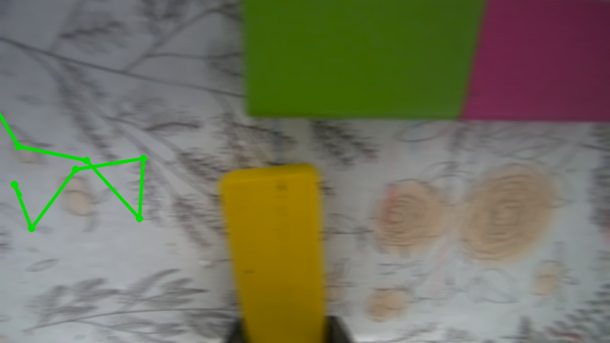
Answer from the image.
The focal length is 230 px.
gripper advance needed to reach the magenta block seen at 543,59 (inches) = 0.4
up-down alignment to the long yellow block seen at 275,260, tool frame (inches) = 1.5 up
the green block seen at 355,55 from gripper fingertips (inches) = 3.7
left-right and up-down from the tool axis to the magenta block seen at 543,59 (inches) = 2.7 to the right, 3.6 up
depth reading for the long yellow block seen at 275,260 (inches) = 2.9
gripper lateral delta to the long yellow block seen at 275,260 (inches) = 0.2 to the left
